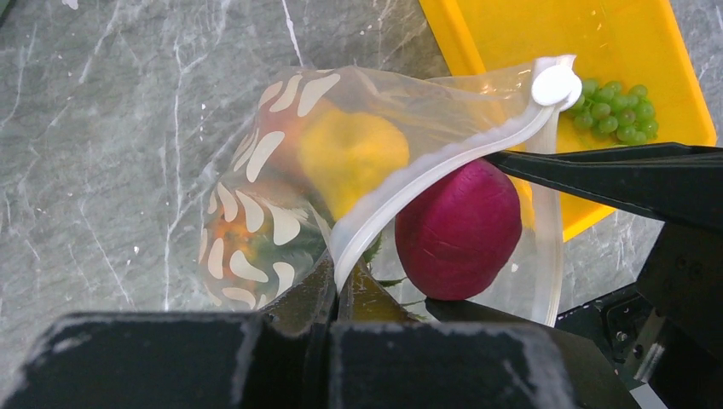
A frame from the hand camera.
Give me the range from the camera to the surface at (259, 55). No need to be exact. Tell me briefly. Somewhere near 0.35 meters.
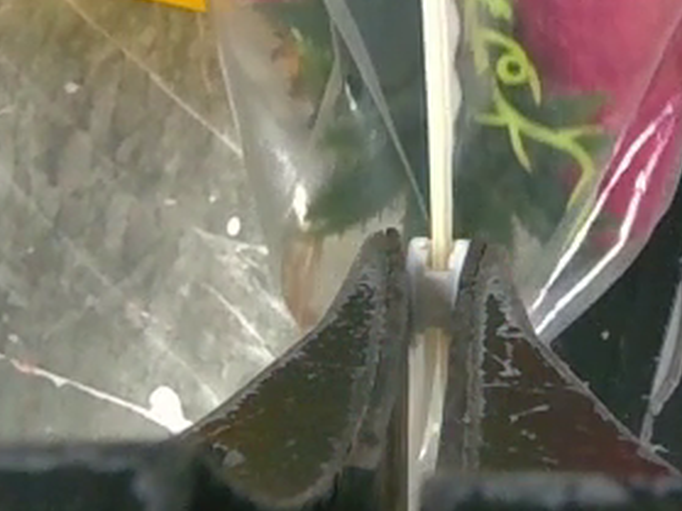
Give me the range from the camera to the surface at (490, 458). No need to be exact. Tell me briefly. Somewhere near 0.08 meters.
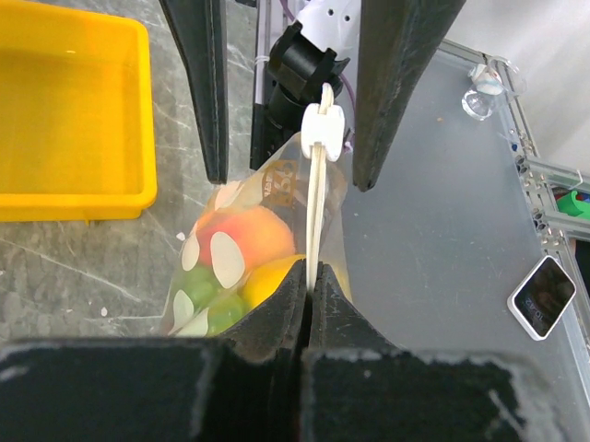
Give me the range from the camera to the surface at (209, 110). No need to be exact. Tell me briefly. Somewhere near 0.11 meters.
